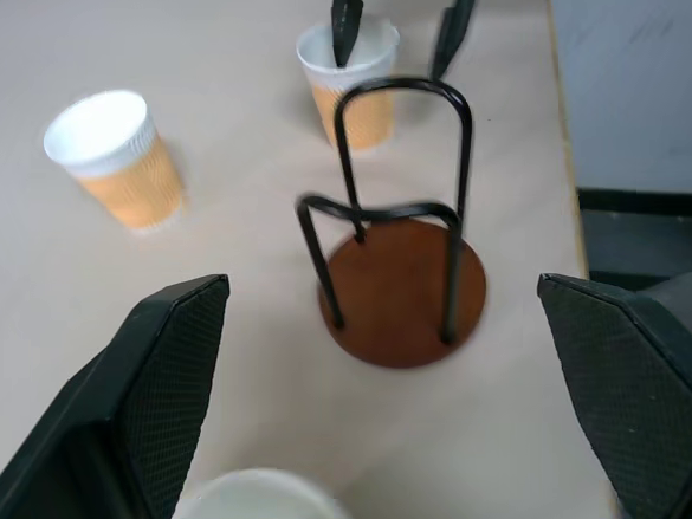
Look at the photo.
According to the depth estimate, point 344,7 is 31.9 cm from the camera.
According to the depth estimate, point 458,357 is 26.6 cm from the camera.
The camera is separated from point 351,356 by 27.4 cm.
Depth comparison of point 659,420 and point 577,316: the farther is point 577,316.
